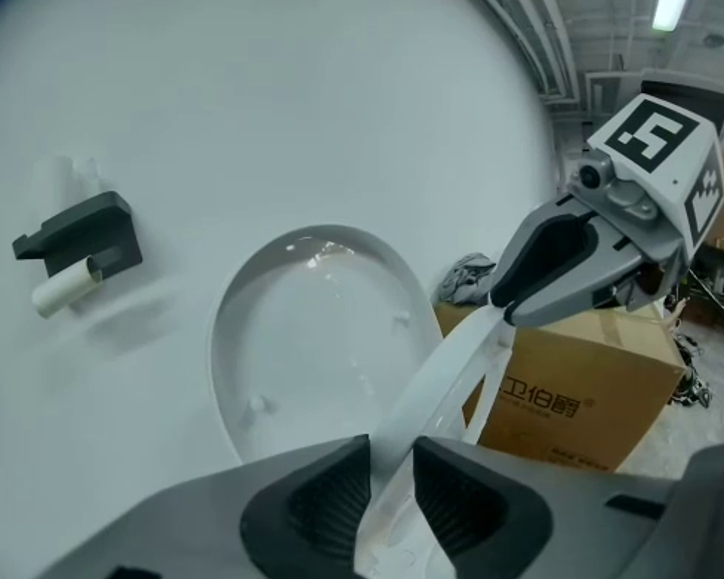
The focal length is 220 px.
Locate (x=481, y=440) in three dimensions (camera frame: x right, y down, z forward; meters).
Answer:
(0.547, 0.691, 0.794)

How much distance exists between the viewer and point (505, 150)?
1.160 meters

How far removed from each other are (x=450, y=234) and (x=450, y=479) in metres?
0.892

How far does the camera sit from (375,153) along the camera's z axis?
0.581 meters

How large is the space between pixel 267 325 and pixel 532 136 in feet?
8.690

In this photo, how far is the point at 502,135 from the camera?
44.21 inches

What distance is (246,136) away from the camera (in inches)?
15.41

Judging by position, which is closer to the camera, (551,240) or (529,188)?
(551,240)

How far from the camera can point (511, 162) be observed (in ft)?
4.045

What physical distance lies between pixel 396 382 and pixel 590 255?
345mm

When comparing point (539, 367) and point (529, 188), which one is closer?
point (539, 367)

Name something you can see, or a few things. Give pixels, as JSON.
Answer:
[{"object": "black paper holder", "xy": [82, 248]}, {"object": "seat", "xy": [438, 367]}]

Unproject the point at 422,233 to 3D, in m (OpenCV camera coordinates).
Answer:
(0.200, -0.193, 0.734)

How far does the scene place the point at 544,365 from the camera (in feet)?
1.722

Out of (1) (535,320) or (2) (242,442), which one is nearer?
(1) (535,320)

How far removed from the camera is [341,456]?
0.242ft

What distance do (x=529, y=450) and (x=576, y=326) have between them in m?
0.550

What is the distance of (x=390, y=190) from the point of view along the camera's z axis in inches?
24.71
